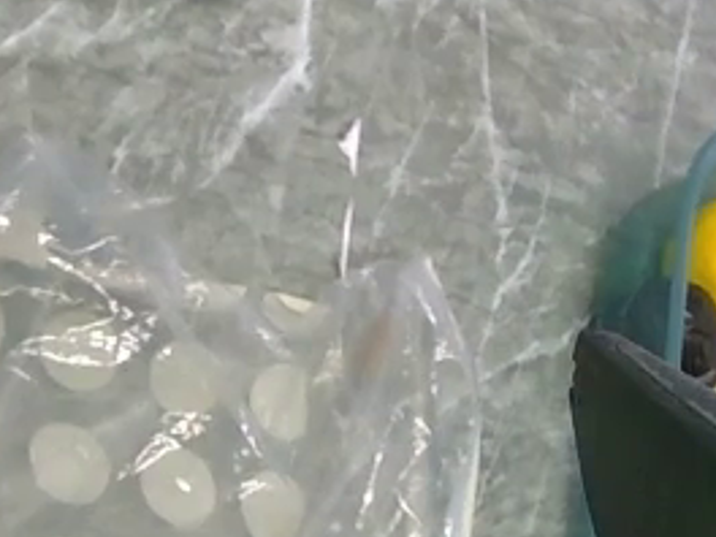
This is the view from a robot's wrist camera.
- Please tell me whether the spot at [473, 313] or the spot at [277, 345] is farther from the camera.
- The spot at [473, 313].
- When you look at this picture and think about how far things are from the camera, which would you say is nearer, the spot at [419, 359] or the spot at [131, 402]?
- That would be the spot at [131, 402].
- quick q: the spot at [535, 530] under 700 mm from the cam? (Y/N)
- Y
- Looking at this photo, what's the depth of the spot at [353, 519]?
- The camera is 439 mm from the spot at [353, 519].
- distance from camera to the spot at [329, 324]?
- Depth: 445 mm.
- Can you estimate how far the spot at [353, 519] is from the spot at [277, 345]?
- That's roughly 78 mm.
